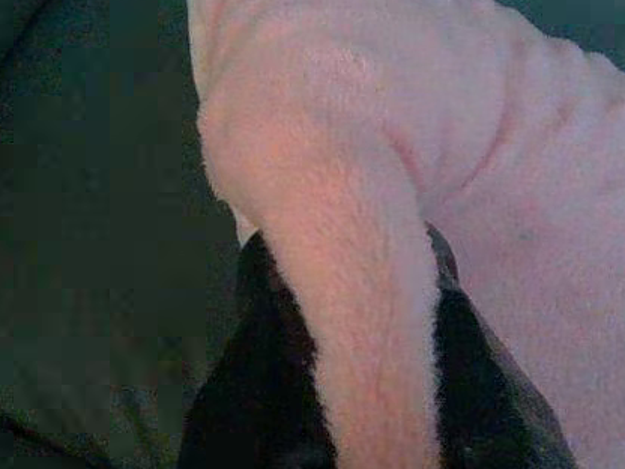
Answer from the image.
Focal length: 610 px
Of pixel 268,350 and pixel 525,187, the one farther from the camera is pixel 525,187.
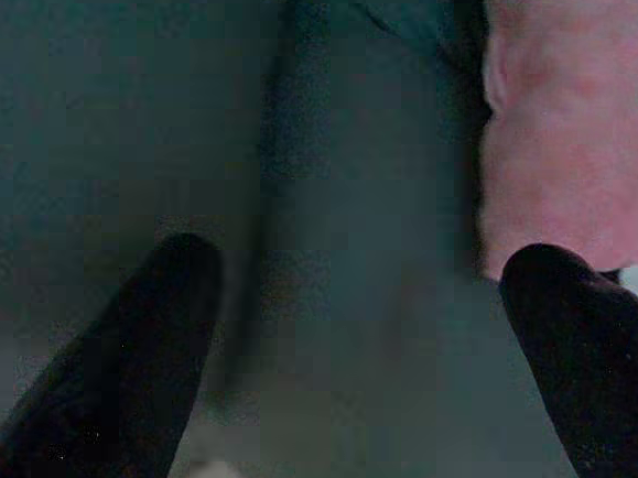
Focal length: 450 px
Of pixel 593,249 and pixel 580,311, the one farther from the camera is pixel 593,249.
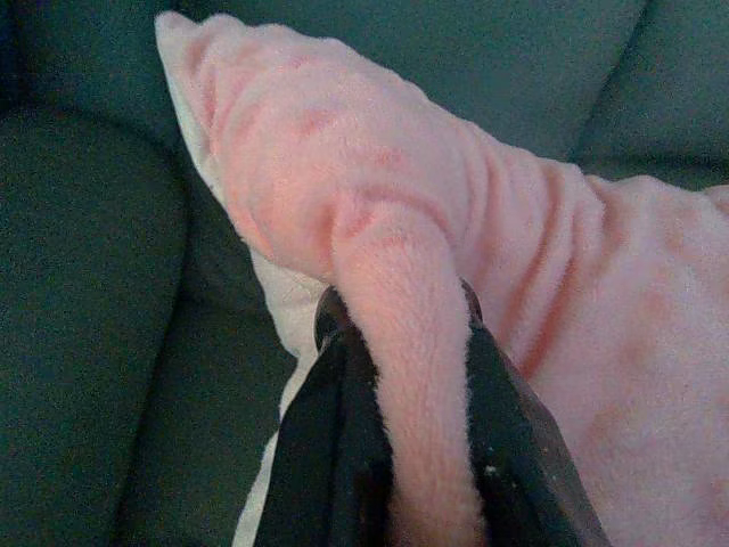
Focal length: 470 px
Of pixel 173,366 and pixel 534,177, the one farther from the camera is pixel 173,366.
